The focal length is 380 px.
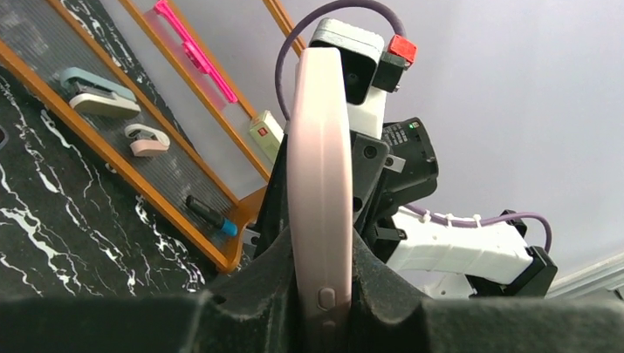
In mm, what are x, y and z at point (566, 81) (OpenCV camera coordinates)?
(460, -172, 659)

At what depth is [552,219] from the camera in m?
0.74

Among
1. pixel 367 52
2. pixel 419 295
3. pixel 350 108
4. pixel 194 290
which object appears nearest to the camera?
pixel 419 295

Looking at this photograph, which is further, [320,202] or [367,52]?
[367,52]

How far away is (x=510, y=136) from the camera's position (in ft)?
2.31

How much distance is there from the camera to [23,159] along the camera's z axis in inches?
15.94

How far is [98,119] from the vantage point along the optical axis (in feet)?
1.70

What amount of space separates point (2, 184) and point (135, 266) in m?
0.16

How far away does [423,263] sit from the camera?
39.2cm

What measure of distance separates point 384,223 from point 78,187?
355 millimetres

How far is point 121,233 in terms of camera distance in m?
0.47

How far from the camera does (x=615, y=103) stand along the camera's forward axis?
0.66 metres

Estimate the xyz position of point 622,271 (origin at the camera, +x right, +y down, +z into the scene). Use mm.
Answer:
(627, 192, 721)

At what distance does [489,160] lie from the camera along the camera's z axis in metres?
0.72

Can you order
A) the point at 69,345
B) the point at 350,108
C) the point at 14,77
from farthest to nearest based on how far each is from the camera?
1. the point at 14,77
2. the point at 350,108
3. the point at 69,345

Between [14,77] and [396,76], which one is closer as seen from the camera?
[396,76]

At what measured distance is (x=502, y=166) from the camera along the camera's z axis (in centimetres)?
72.3

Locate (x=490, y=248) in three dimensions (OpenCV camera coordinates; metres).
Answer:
(0.196, 0.080, 0.404)

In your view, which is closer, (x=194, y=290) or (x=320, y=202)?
(x=320, y=202)

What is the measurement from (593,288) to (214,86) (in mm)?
825

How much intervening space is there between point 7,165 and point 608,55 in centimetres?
88.4

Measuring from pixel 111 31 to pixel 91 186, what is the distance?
367mm

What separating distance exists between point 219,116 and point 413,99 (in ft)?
1.24
